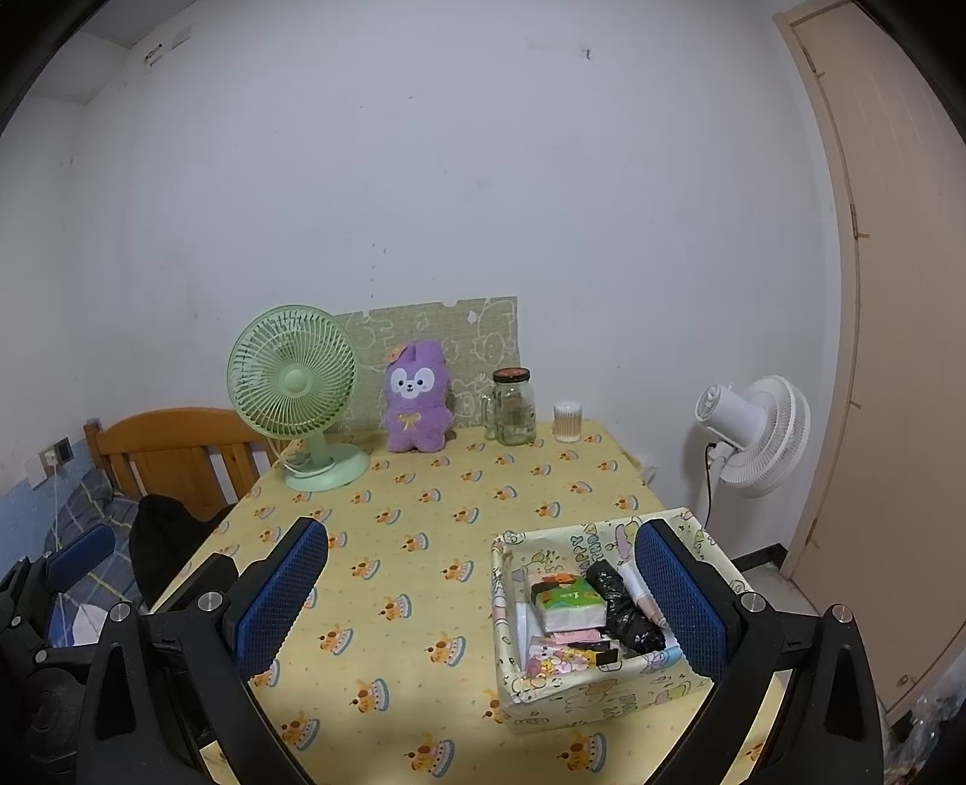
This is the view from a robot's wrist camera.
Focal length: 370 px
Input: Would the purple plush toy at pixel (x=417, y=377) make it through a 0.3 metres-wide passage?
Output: yes
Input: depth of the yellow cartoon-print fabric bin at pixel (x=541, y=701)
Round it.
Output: about 18 centimetres
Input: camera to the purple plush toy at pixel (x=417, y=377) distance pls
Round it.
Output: about 73 centimetres
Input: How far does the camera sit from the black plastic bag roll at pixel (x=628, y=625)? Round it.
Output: about 26 centimetres
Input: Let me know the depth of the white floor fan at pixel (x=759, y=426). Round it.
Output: about 66 centimetres
